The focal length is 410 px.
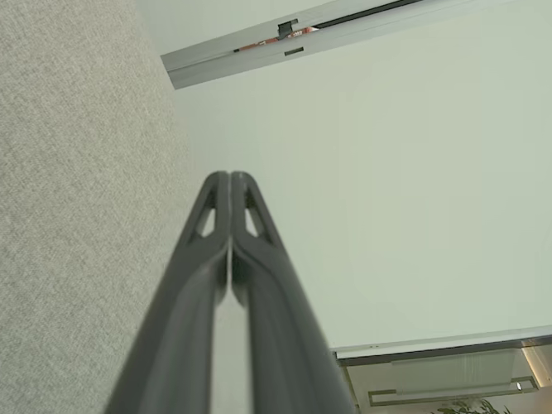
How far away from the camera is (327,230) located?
101.9 cm

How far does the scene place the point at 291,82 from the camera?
2.489 feet

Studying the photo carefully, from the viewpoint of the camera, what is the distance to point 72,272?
20.5 cm

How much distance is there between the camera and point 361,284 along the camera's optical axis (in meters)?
1.16

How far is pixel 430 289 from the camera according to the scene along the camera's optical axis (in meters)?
1.16

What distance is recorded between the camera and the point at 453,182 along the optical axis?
92.1 centimetres

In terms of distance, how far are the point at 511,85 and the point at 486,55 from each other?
0.09 meters

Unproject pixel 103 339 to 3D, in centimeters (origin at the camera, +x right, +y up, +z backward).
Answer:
(-9.6, -7.5, -22.3)

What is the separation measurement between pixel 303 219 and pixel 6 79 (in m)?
0.85

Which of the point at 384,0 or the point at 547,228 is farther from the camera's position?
the point at 547,228

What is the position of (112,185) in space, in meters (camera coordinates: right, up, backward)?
(-0.106, 0.014, -0.252)

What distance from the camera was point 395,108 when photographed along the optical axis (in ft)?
2.62

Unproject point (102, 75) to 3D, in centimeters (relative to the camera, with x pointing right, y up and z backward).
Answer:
(-12.0, 9.1, -26.0)

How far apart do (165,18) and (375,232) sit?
2.233ft

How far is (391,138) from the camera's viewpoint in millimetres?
845

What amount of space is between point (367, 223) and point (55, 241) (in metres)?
0.87

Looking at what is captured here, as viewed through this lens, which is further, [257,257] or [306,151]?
[306,151]

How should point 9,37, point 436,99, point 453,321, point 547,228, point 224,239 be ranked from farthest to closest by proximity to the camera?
point 453,321
point 547,228
point 436,99
point 9,37
point 224,239

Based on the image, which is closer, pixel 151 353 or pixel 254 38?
pixel 151 353

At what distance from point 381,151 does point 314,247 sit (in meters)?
0.32

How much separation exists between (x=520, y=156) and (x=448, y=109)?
0.20m

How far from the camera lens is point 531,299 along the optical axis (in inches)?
46.45

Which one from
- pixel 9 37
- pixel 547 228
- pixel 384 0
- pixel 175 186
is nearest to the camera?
pixel 9 37
